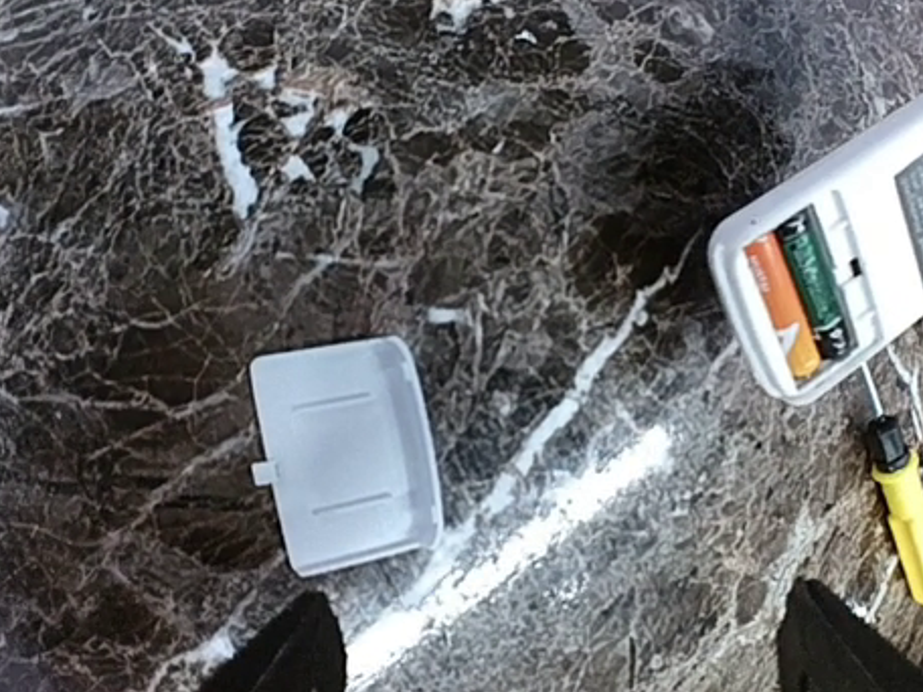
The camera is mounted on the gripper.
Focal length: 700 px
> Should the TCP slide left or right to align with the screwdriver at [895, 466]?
Right, judging by the image.
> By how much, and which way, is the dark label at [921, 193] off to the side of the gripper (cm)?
Approximately 9.4 cm to the right.
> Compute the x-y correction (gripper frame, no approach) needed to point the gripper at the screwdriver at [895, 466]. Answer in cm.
Go 12.6 cm to the right and 7.6 cm down.
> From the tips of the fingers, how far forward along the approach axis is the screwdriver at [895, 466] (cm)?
Approximately 11.5 cm.
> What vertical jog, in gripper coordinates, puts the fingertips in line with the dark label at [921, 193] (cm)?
For the arm to point straight at the dark label at [921, 193], its up/down shift in the gripper frame is 3.7 cm up.
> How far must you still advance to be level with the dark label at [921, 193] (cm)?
Looks like 9.3 cm.
